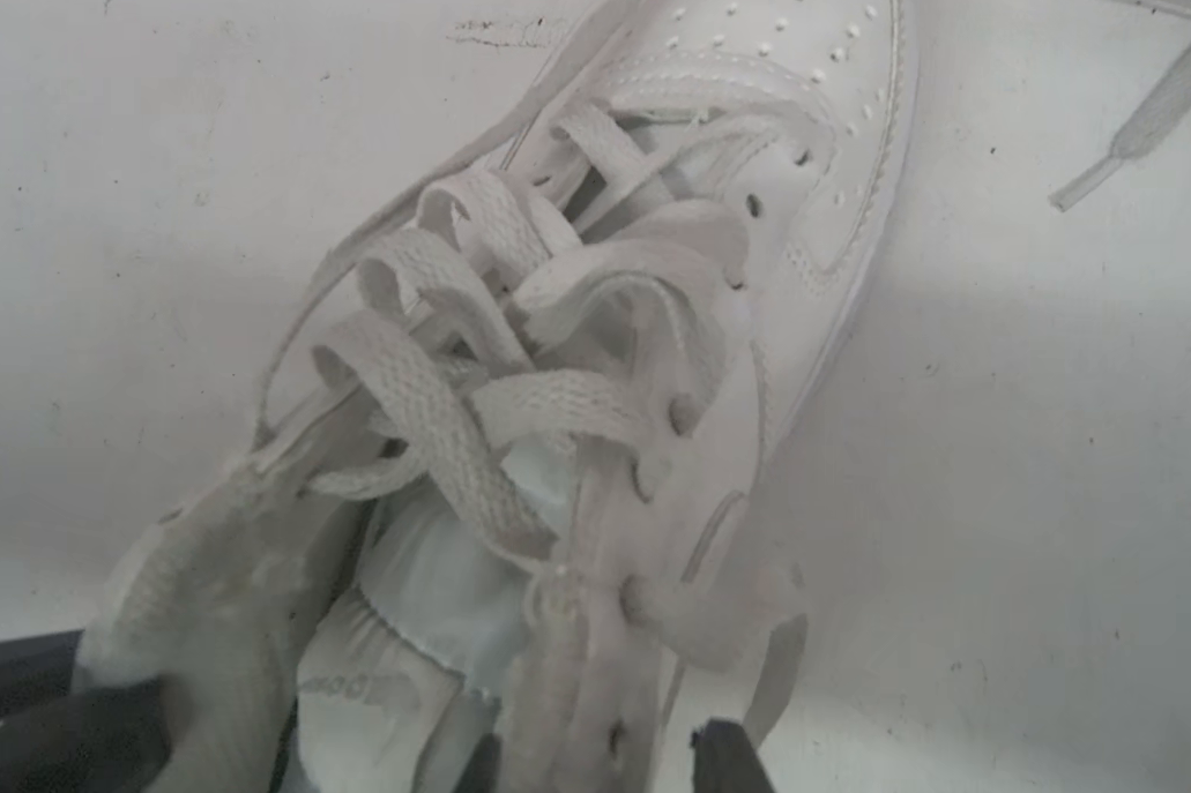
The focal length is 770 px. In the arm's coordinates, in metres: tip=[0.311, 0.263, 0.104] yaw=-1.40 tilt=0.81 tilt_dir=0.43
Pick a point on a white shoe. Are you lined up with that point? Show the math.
White shoe: pixel (721, 171)
Where the gripper would land, going straight down: (596, 765)
Gap right in the picture ≈ 0.017 m
Gap up in the picture ≈ 0.095 m
Picture right, in the arm's axes = (cos(yaw), sin(yaw)) = (cos(-1.40), sin(-1.40)) = (0.170, -0.985)
Picture up, in the arm's axes = (-sin(yaw), cos(yaw)) = (0.985, 0.170)
Move = gap right · picture right + gap up · picture up = 0.017 · (0.170, -0.985) + 0.095 · (0.985, 0.170) = (0.096, -0.001) m
Goal = tip + move = (0.311, 0.263) + (0.096, -0.001) = (0.407, 0.262) m
Distance to move = √(0.096² + (-0.001)²) = 0.096 m
Lined up (within 0.02 m)? 0.096 ≥ 0.02, so no
